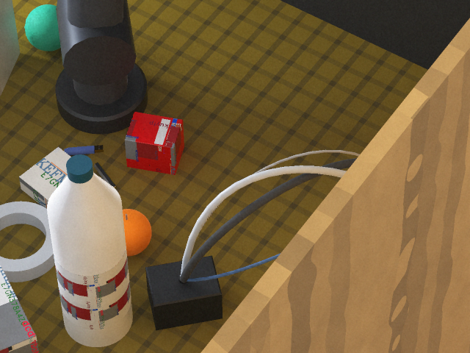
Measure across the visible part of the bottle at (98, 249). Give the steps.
True size ≈ 8.7 cm
Edge pixels: (53, 254), (126, 247)
Size in pixels = √((126 − 53)² + (254 − 247)²) = 73 px
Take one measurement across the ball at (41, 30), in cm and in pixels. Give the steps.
True size ≈ 6.3 cm
Edge pixels: (39, 5), (44, 50)
Size in pixels = √((44 − 39)² + (50 − 5)²) = 45 px
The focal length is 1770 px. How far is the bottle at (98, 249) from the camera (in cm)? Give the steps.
Depth = focal length × true size / size in pixels = 1770 × 8.7 / 73 = 210.9 cm
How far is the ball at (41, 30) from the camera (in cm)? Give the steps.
Depth = focal length × true size / size in pixels = 1770 × 6.3 / 45 = 247.8 cm
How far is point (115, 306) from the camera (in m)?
2.181
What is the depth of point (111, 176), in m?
2.406
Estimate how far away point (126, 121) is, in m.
2.445
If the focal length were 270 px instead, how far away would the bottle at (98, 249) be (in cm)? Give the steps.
Depth = focal length × true size / size in pixels = 270 × 8.7 / 73 = 32.2 cm
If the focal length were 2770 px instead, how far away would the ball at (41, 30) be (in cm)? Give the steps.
Depth = focal length × true size / size in pixels = 2770 × 6.3 / 45 = 387.8 cm
